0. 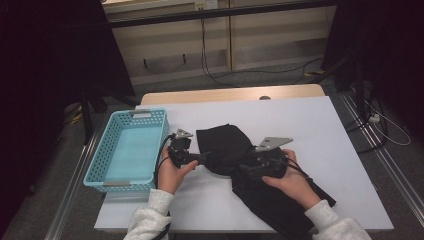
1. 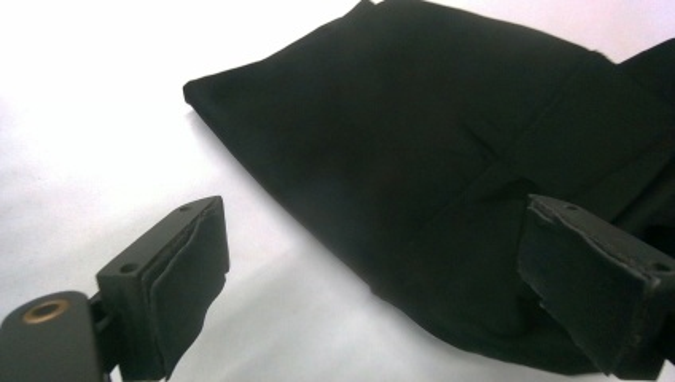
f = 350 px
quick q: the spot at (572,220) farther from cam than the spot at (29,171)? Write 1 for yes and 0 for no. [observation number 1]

0

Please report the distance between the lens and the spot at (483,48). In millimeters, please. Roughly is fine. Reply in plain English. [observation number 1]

The depth is 216 mm.

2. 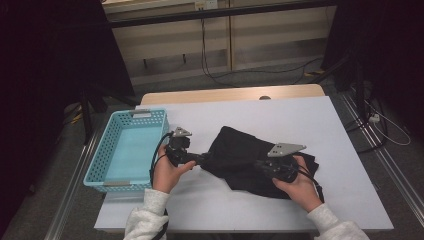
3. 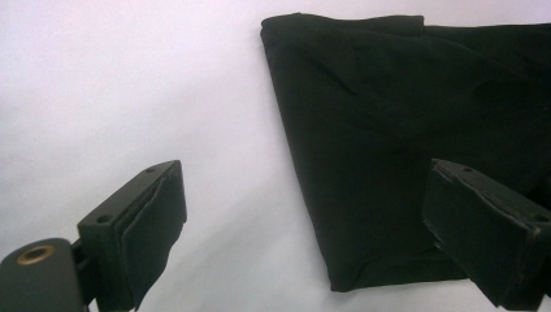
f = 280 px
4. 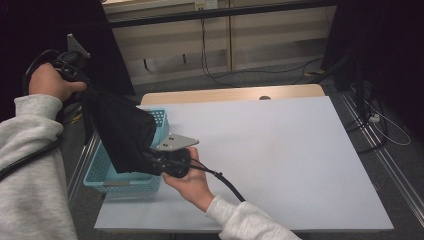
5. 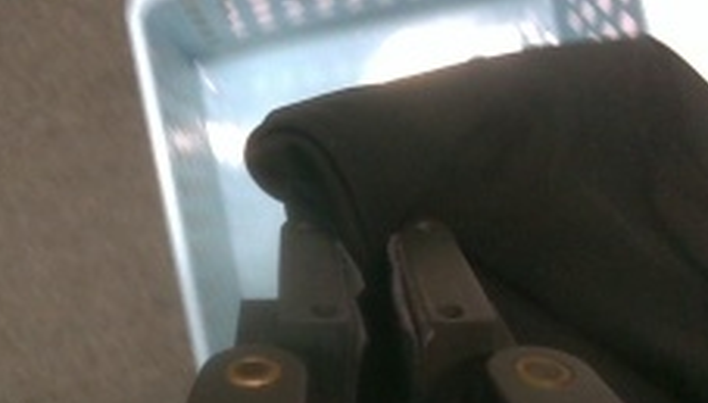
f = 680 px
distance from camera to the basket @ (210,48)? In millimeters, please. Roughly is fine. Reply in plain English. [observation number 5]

Its depth is about 334 mm.

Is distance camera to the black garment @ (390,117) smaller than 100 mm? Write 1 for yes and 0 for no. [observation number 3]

0

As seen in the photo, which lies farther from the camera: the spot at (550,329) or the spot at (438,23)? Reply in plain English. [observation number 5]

The spot at (438,23) is farther.

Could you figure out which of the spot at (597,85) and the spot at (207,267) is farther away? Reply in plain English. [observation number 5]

That would be the spot at (207,267).

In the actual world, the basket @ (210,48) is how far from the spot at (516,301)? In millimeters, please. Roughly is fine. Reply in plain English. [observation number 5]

approx 236 mm

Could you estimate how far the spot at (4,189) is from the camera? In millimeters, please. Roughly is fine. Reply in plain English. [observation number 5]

Maybe 963 mm.

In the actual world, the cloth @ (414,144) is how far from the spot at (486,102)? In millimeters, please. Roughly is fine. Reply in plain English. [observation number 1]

They're about 58 mm apart.

